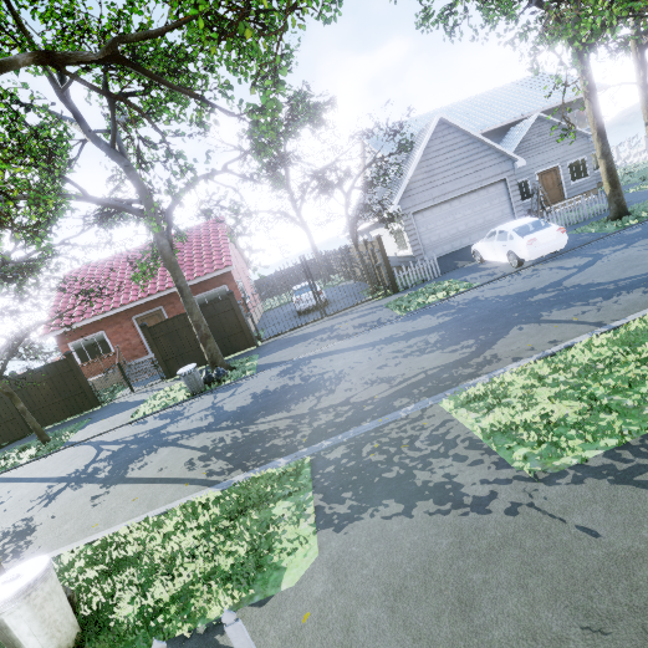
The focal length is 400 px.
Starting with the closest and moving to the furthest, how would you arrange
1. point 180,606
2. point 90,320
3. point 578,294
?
point 180,606 → point 578,294 → point 90,320

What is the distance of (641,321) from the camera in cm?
655

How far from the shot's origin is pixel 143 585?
4.67 metres

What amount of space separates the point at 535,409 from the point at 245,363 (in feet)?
37.8

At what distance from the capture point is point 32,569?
412cm

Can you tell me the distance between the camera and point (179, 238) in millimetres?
18770

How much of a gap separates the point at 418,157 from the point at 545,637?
62.3 feet

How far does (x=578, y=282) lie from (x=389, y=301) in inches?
298

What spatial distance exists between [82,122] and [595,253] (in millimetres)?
17402

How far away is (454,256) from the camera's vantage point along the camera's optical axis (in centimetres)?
1889

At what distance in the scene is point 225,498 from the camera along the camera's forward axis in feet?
19.7

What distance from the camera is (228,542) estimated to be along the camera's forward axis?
15.7 ft

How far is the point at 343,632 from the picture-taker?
3.09 meters

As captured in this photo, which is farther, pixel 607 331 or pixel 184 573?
pixel 607 331

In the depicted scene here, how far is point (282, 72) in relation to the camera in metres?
5.30

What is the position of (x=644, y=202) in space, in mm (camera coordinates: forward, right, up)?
(16690, 13885, 5231)

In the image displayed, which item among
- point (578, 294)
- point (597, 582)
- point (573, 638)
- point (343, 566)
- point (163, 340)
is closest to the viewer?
point (573, 638)

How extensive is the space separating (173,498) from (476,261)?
583 inches

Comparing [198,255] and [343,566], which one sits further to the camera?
[198,255]

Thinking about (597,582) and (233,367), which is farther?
(233,367)

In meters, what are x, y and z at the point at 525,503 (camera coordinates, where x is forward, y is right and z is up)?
(3.63, 1.94, -1.73)

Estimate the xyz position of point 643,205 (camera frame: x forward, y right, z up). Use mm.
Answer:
(15410, 12775, 4683)

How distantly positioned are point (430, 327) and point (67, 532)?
9.18 metres
